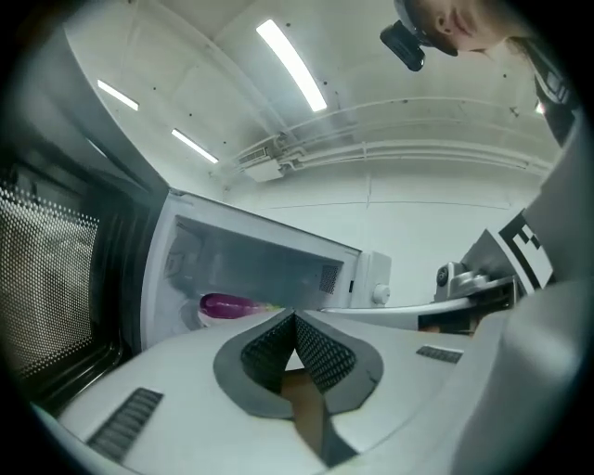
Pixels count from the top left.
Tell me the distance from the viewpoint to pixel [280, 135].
201.4 cm
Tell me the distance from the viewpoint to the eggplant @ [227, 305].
23.8 cm
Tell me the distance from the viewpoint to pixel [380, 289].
23.8 cm
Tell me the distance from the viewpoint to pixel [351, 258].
26.1 cm
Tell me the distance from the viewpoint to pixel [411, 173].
182.9 cm
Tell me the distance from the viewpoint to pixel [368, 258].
25.7 cm
